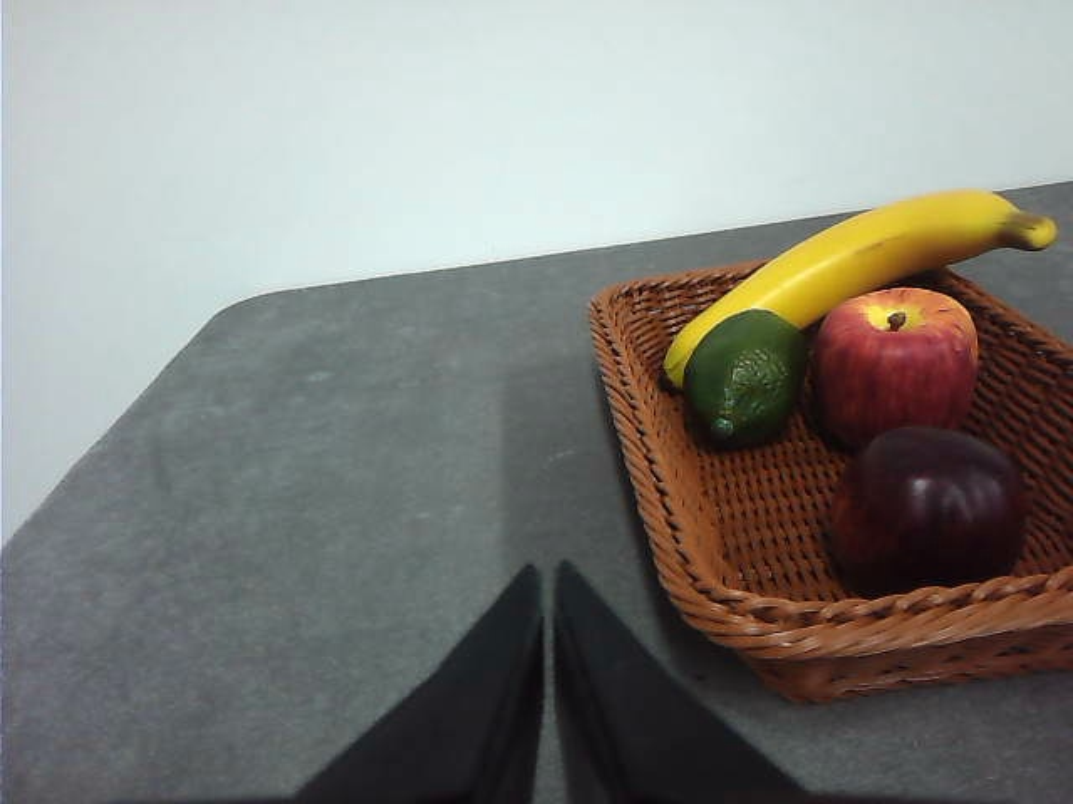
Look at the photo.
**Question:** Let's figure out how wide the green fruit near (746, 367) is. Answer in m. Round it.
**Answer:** 0.05 m

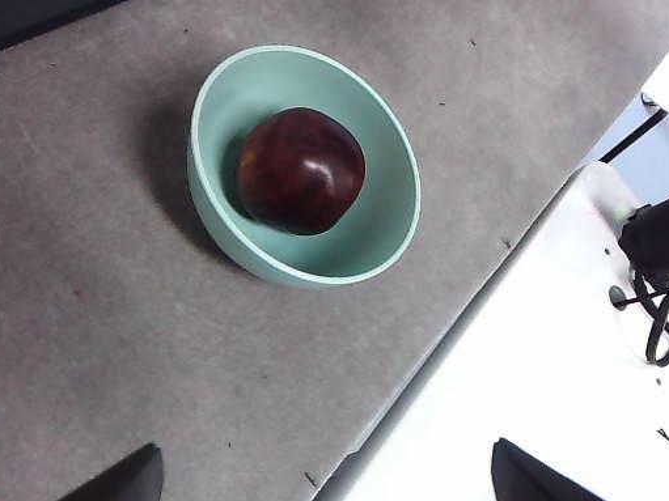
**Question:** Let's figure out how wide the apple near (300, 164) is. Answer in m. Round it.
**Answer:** 0.06 m

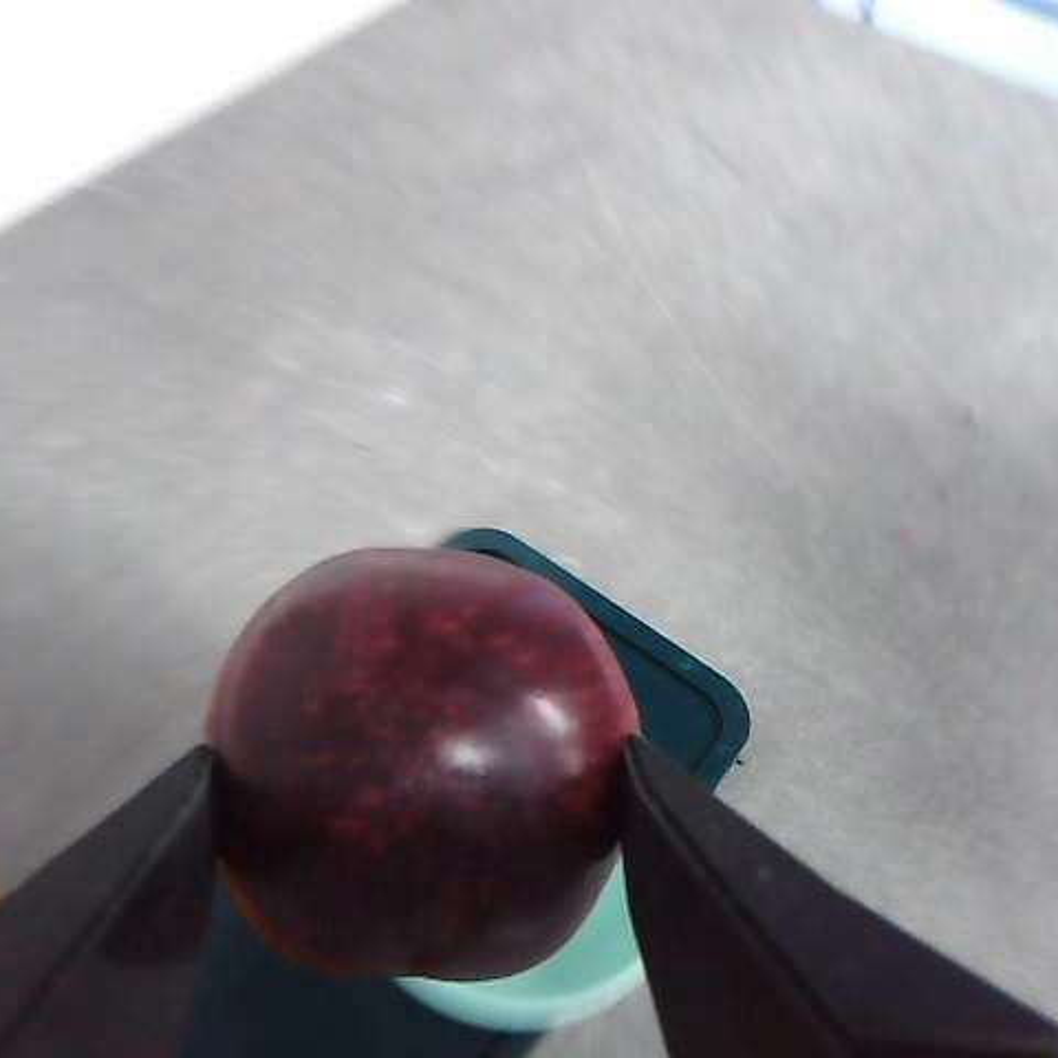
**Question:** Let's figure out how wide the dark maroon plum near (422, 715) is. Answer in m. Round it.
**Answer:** 0.05 m

